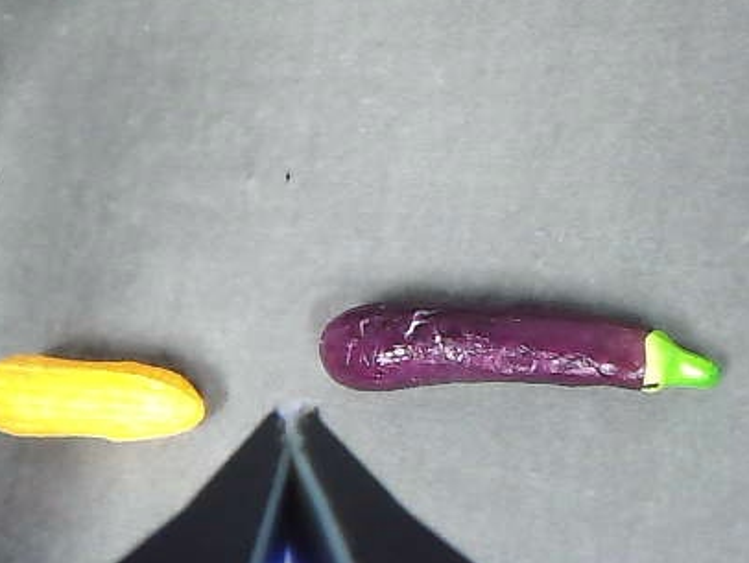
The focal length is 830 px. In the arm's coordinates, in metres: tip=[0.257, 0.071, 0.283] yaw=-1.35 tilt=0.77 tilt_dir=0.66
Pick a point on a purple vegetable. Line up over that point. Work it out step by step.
Purple vegetable: at (377, 346)
Where the gripper would land: (529, 502)
Offset right in the picture ≈ -0.056 m
Offset up in the picture ≈ 0.067 m
Picture right, in the arm's axes = (cos(yaw), sin(yaw)) = (cos(-1.35), sin(-1.35)) = (0.219, -0.976)
Picture up, in the arm's axes = (-sin(yaw), cos(yaw)) = (0.976, 0.219)
Move = offset right × picture right + offset up × picture up = -0.056 × (0.219, -0.976) + 0.067 × (0.976, 0.219) = (0.053, 0.069) m
New position = tip + move = (0.257, 0.071) + (0.053, 0.069) = (0.310, 0.140) m
Distance to move = √(0.053² + 0.069²) = 0.087 m
Lined up already (within 0.02 m)? 0.087 ≥ 0.02, so no
